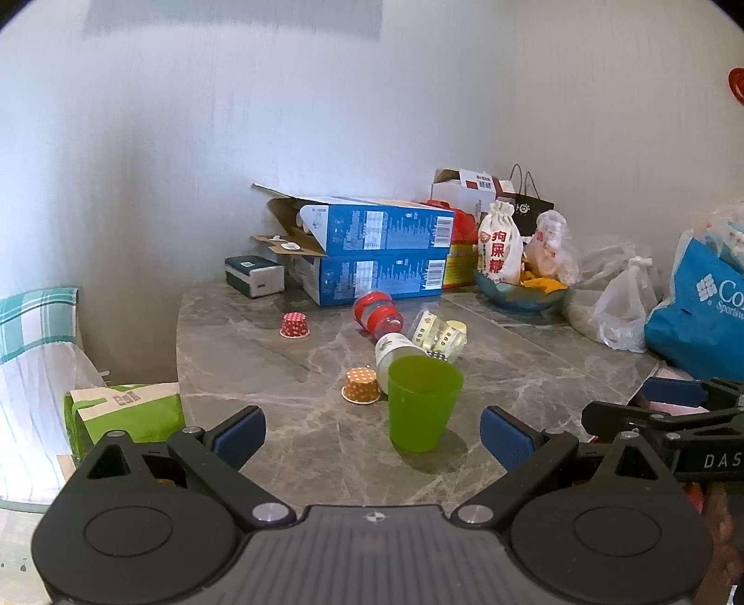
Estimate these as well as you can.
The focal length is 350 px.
> Is the green cup wider than 12 cm in width?
[a] Yes [b] No
[b] No
> In camera terms, the target is the green cup near <414, 414>: what left/right, up/down and forward/back move should the bowl near <510, 297> make to get there?
[a] left by 26.0 cm, up by 15.2 cm, back by 39.1 cm [b] right by 26.0 cm, down by 15.2 cm, back by 39.1 cm [c] right by 26.0 cm, up by 15.2 cm, back by 39.1 cm [d] left by 26.0 cm, down by 15.2 cm, back by 39.1 cm
[d] left by 26.0 cm, down by 15.2 cm, back by 39.1 cm
